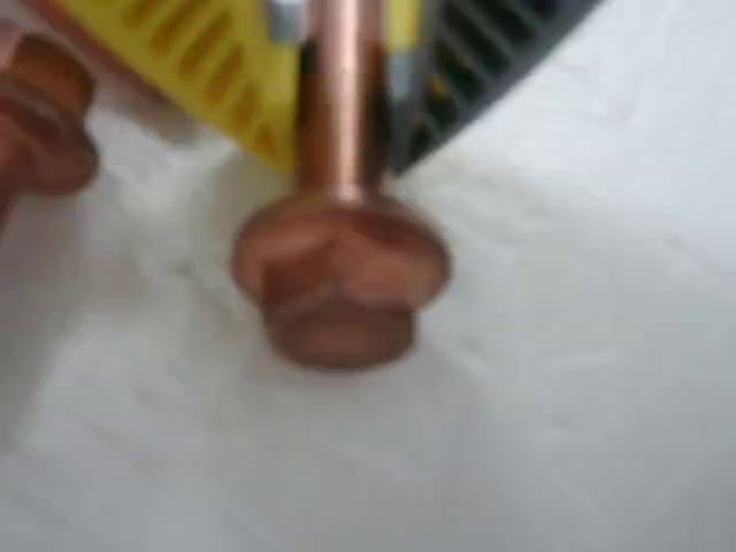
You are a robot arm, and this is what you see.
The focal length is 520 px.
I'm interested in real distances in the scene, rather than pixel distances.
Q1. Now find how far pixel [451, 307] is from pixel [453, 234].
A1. Estimated: 21 millimeters.

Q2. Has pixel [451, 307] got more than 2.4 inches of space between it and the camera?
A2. Yes

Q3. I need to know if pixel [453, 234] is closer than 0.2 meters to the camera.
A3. Yes

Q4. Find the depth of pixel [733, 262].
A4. Roughly 115 millimeters from the viewpoint.

